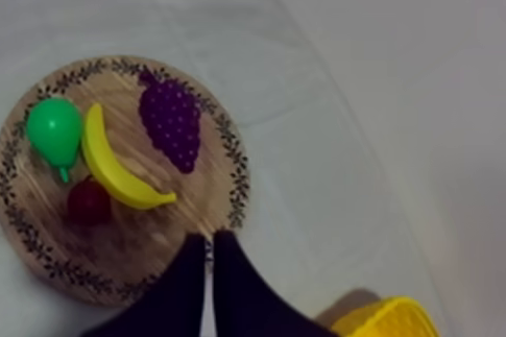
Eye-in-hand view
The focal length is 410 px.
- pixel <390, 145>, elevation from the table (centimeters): 3.1
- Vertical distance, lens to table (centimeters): 45.3
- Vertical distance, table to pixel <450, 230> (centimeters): 6.2
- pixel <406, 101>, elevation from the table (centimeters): 9.1
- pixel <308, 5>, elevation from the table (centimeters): 3.2
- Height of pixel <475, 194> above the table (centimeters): 12.4
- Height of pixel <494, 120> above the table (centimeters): 19.7
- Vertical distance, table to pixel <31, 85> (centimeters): 0.0
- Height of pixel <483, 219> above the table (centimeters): 12.2
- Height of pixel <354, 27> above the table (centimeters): 8.0
